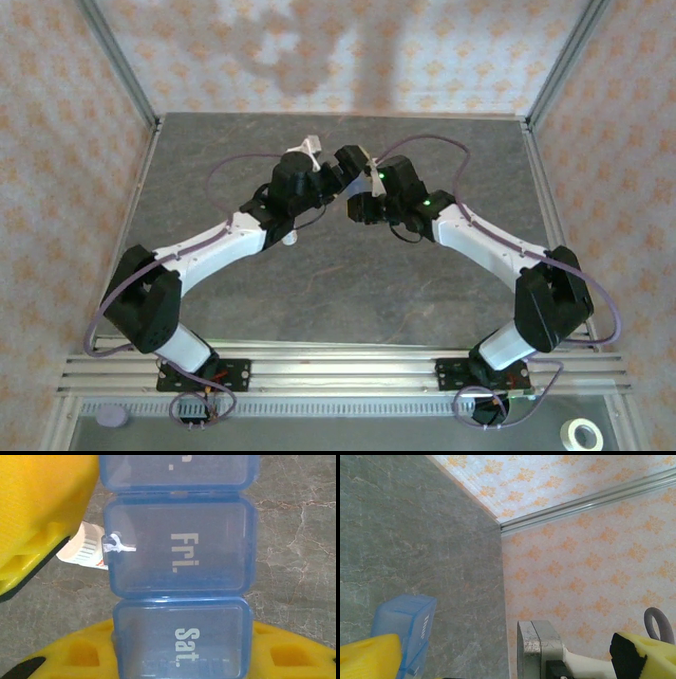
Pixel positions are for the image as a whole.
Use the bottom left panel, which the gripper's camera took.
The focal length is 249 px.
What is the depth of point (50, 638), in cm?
32.4
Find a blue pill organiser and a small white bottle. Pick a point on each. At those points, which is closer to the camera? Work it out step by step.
Blue pill organiser: pixel (179, 546), depth ~ 6.6 cm
Small white bottle: pixel (83, 551), depth ~ 22.6 cm
Compare the depths: 6.6 < 22.6
Closer: blue pill organiser
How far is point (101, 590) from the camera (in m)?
0.306
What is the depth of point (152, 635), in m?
0.068
